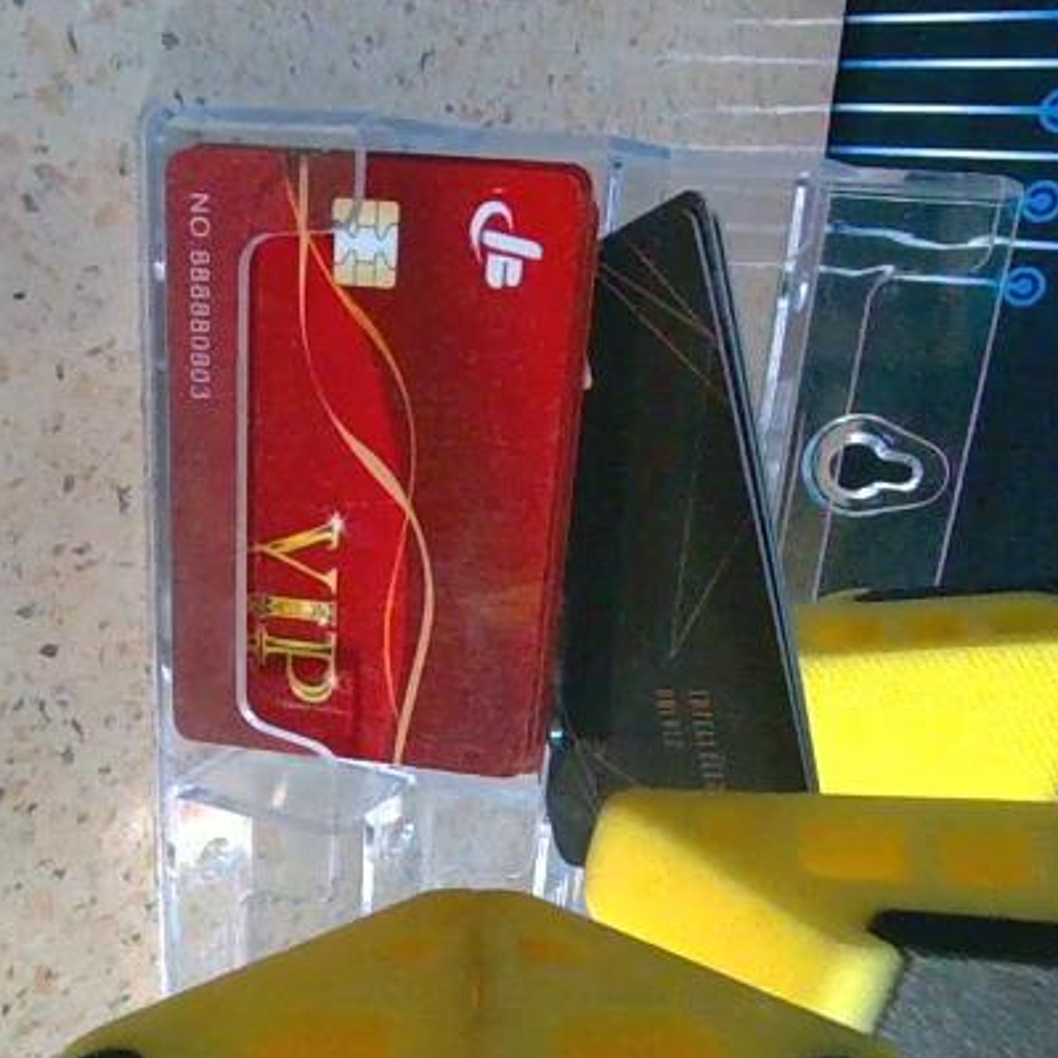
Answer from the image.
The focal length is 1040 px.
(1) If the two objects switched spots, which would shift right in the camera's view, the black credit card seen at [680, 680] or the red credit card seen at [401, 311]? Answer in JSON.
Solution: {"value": "the red credit card"}
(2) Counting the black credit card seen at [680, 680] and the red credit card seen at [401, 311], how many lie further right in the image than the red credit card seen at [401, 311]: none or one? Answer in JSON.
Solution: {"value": "one"}
